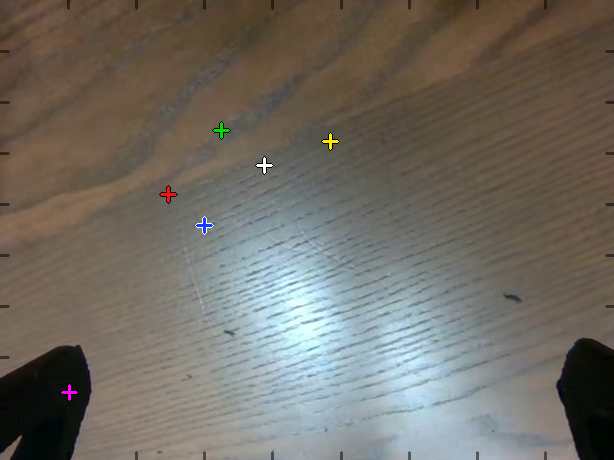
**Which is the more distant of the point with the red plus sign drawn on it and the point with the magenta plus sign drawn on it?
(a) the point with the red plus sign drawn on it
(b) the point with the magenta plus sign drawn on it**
(a) the point with the red plus sign drawn on it

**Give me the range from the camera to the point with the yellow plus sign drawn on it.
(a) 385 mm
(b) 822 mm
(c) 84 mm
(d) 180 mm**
(d) 180 mm

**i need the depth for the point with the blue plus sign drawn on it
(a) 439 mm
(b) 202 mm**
(b) 202 mm

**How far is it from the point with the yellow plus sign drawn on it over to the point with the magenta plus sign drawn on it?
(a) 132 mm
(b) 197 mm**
(a) 132 mm

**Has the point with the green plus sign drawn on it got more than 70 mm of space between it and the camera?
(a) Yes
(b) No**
(a) Yes

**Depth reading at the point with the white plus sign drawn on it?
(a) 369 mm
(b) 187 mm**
(b) 187 mm

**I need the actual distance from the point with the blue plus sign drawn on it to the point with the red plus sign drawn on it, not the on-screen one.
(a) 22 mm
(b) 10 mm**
(a) 22 mm

